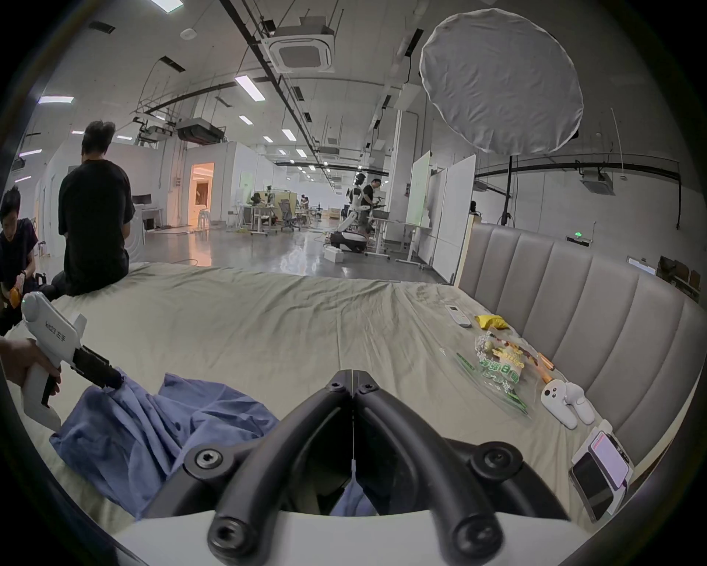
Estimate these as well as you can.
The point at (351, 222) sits 3959 mm from the camera.
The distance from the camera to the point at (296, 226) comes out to 6427 mm.
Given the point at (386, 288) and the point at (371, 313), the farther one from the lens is the point at (386, 288).
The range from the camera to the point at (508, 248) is 647 mm.
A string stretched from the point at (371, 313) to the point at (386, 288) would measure 261 mm.
